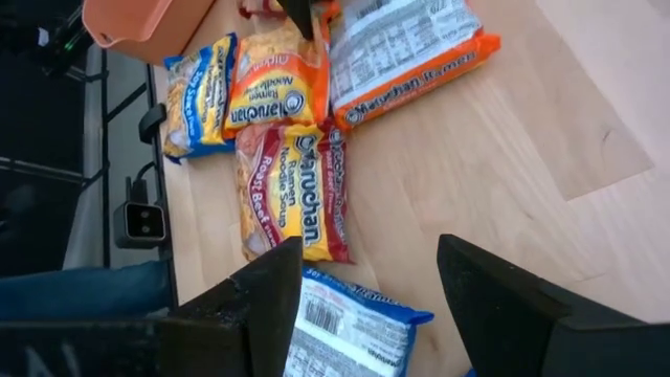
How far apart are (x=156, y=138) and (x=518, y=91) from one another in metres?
0.43

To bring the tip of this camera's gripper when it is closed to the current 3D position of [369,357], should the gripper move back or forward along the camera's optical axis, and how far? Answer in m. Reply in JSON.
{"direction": "forward", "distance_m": 0.113}

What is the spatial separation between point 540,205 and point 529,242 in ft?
0.08

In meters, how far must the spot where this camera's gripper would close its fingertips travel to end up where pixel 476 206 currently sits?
0.16

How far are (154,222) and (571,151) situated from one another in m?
0.40

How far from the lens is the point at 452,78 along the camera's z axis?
0.25 m

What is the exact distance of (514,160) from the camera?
0.23 meters

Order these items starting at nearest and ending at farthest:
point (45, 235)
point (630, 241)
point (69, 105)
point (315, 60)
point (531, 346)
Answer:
point (531, 346) < point (630, 241) < point (315, 60) < point (45, 235) < point (69, 105)

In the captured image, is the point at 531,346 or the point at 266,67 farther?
the point at 266,67

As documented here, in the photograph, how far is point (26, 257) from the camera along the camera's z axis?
6.298 ft

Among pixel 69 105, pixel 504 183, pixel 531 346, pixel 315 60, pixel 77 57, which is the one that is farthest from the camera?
pixel 69 105

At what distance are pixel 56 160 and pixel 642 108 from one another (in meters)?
2.81

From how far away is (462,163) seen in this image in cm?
24.8

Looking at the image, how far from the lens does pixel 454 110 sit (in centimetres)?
25.8

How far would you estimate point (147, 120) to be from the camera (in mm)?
455

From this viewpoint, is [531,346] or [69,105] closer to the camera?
[531,346]

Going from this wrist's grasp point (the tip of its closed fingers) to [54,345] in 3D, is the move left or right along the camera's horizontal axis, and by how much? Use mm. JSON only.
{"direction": "left", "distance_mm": 40}

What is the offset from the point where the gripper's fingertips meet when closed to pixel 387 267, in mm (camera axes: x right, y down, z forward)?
(30, 40, 151)

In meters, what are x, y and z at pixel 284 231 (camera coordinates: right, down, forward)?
(-0.041, 0.032, 0.267)

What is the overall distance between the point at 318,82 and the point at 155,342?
0.26m

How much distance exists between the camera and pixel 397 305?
0.23 m

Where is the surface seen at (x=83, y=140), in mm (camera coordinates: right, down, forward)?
(-1778, -357, 2358)

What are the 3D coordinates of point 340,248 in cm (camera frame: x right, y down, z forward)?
(0.4, 4.4, 25.8)

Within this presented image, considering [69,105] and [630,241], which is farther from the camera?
[69,105]

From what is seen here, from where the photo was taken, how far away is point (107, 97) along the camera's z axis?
2.38 metres

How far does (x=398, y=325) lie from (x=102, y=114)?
287.1 cm

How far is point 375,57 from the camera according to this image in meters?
0.27
